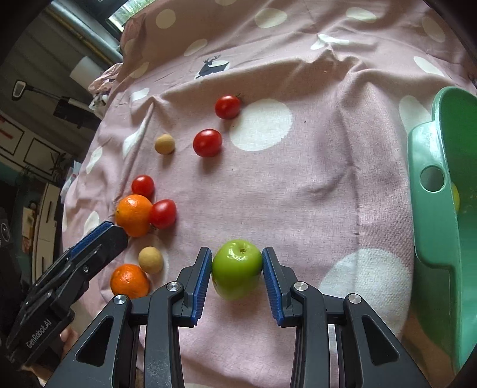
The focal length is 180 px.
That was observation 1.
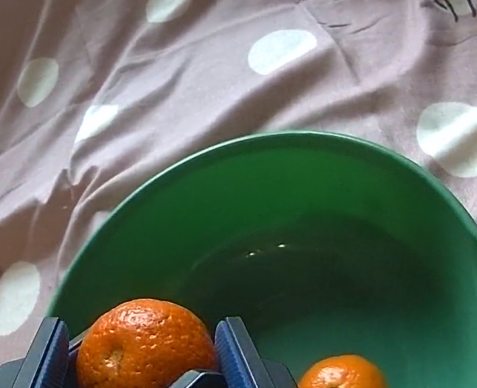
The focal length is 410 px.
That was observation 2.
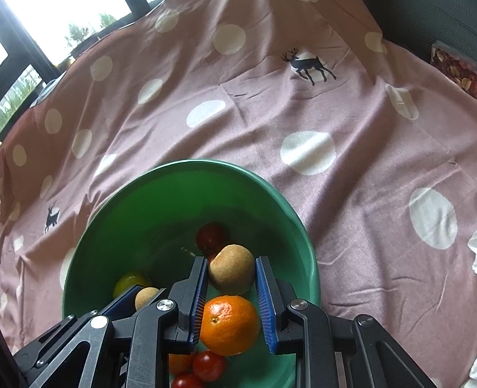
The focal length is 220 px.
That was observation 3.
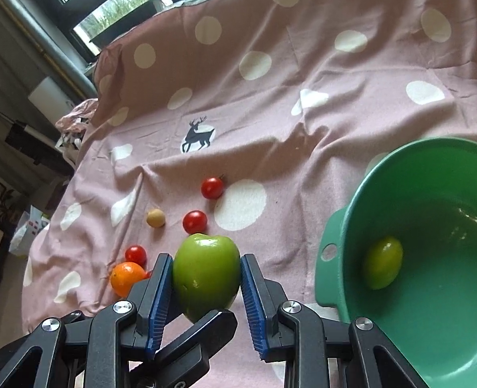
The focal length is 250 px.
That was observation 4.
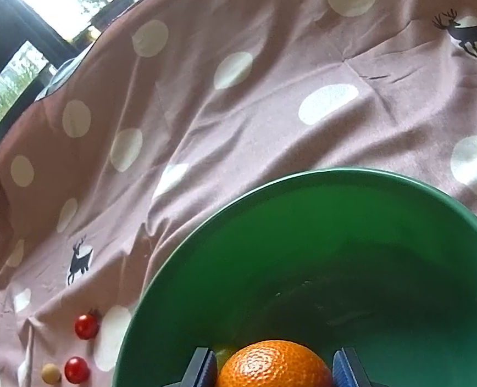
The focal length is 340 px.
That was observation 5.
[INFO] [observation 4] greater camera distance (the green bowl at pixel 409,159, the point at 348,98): The point at 348,98.
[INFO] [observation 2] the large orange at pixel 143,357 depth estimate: 9.8 cm.
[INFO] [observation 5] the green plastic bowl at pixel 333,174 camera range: 16.5 cm.
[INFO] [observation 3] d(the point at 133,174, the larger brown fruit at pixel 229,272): 25.5 cm.
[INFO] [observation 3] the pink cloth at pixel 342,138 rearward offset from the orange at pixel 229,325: 11.2 cm.
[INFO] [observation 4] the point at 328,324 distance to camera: 7.7 cm.
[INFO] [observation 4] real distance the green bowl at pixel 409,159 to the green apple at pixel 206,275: 17.9 cm.
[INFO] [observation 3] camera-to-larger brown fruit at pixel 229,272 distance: 10.7 cm.
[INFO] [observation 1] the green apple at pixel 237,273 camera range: 10.3 cm.
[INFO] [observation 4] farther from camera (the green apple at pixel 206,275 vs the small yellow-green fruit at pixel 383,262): The small yellow-green fruit.
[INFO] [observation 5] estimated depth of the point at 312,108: 34.9 cm.
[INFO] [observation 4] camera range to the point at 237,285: 11.1 cm.
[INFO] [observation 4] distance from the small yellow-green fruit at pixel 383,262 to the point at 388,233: 3.7 cm.
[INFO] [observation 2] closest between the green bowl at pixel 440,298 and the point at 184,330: The point at 184,330.
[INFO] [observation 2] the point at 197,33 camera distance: 42.5 cm.
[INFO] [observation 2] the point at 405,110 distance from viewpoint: 27.7 cm.
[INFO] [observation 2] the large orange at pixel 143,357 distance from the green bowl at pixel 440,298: 14.3 cm.
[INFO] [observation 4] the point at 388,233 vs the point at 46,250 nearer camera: The point at 388,233.
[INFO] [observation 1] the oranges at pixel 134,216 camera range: 16.0 cm.
